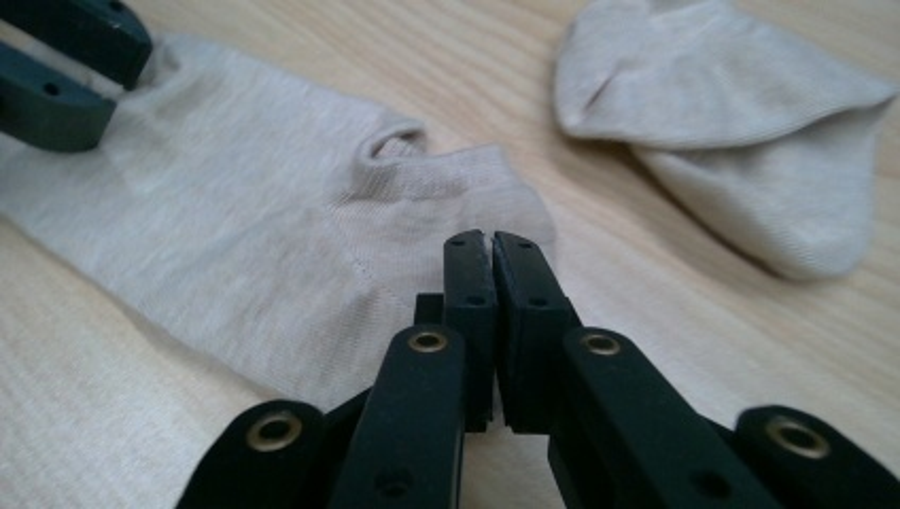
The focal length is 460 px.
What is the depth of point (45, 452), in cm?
9.5
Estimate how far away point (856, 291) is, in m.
0.125
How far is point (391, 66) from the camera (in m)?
0.157
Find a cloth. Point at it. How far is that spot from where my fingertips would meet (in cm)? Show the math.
Where the fingertips would meet: at (485, 281), depth ≈ 11.2 cm
Cloth: at (746, 115), depth ≈ 13.0 cm
Ahead = object depth − fingertip depth = 13.0 − 11.2 = 1.8 cm
Right of the fingertips ≈ 7.5 cm
Down from the fingertips ≈ -4.6 cm
Straight-line distance = √(ahead² + right² + down²) = √(1.8² + 7.5² + (-4.6)²) = 9.0 cm
